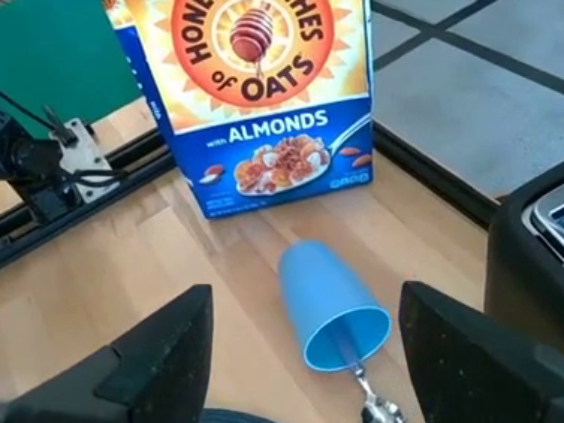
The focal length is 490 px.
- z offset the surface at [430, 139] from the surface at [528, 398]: 1661 mm
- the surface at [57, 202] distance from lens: 587 mm
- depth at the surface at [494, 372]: 71 mm
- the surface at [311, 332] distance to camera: 382 mm
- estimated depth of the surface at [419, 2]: 2327 mm
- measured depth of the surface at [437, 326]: 88 mm
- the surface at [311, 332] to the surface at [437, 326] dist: 303 mm
